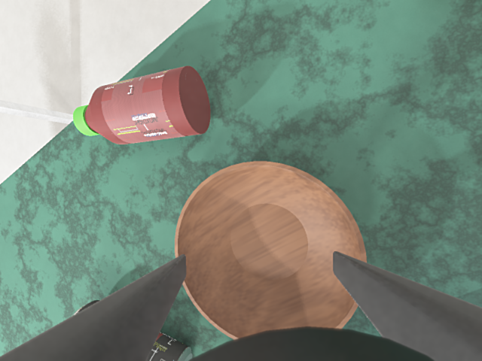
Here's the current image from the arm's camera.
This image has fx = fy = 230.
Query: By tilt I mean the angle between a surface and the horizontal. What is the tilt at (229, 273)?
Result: 33°
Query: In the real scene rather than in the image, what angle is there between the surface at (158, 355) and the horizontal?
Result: 69°
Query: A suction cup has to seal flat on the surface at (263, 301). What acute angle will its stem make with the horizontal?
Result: 55°
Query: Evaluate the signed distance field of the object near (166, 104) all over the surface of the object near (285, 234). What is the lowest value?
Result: 4.0 cm
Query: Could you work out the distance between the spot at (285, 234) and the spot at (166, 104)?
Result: 15.1 cm
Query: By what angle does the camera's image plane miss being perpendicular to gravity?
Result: 17°
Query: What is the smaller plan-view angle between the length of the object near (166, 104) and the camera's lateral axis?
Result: 5°
